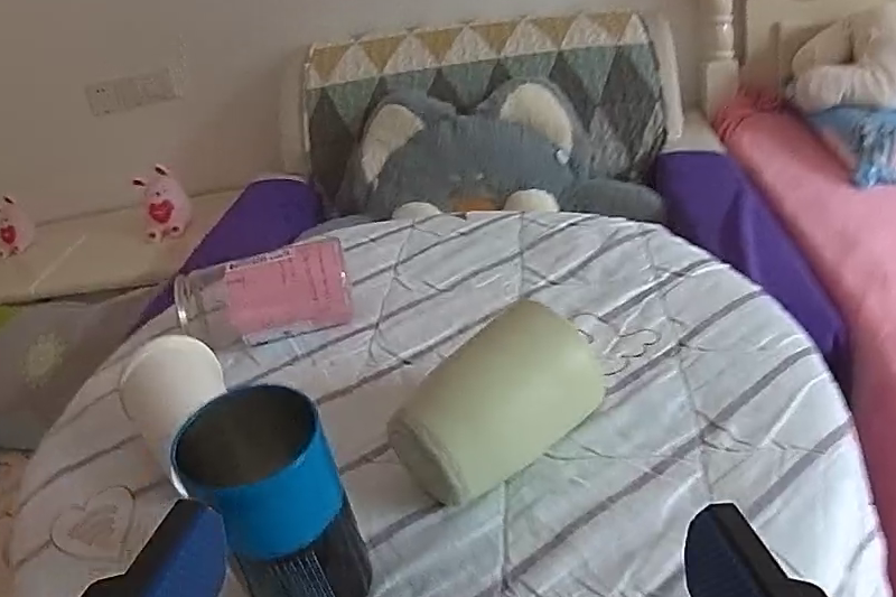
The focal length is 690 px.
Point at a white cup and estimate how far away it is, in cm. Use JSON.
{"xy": [169, 391], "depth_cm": 40.0}
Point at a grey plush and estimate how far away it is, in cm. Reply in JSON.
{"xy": [466, 159], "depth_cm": 111.4}
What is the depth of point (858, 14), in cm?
108.7
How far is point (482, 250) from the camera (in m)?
0.62
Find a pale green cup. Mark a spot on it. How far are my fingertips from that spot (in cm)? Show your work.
Where the fingertips would meet: pixel (458, 523), depth ≈ 12.9 cm
Pale green cup: pixel (496, 400), depth ≈ 35.5 cm
Ahead = object depth - fingertip depth = 35.5 - 12.9 = 22.6 cm
Right of the fingertips ≈ 2.2 cm
Down from the fingertips ≈ -0.2 cm
Straight-line distance = √(ahead² + right² + down²) = √(22.6² + 2.2² + (-0.2)²) = 22.7 cm
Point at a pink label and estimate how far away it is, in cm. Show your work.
Location: (264, 290)
Edge pixels: (228, 298), (345, 279)
Apparent span = √((345 - 228)² + (298 - 279)²) = 119 px
True span ≈ 9.1 cm
Depth = focal length · true span / apparent span = 690 · 9.1 / 119 = 52.8 cm
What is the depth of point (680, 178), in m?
1.05
